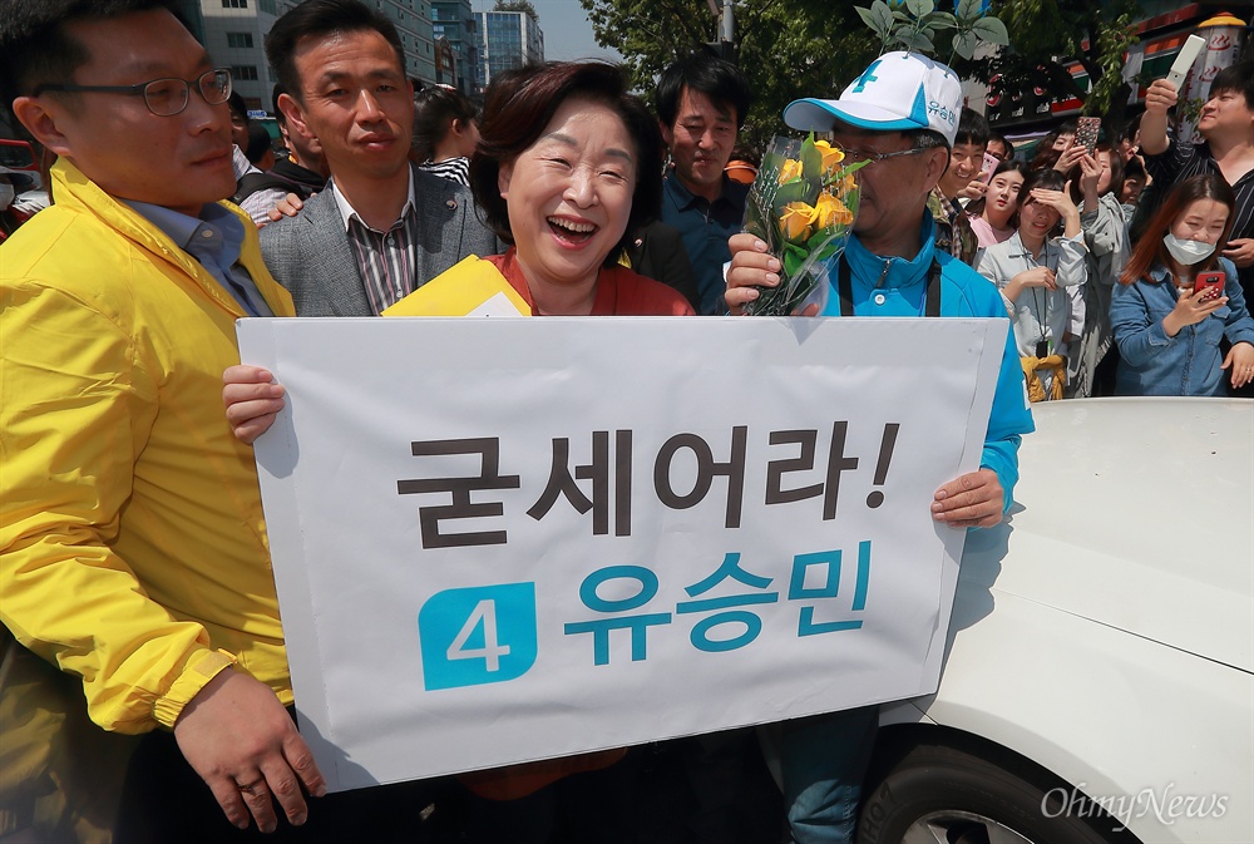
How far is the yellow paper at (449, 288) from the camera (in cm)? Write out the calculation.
Edge pixels: (382, 312), (531, 310)
Physical span ~ 35.0 cm
Apparent span = sqrt((531 - 382)**2 + (312 - 310)**2) = 149 px
Focal length ~ 760 px
Depth = focal length * physical span / apparent span = 760 * 35.0 / 149 = 178.5 cm
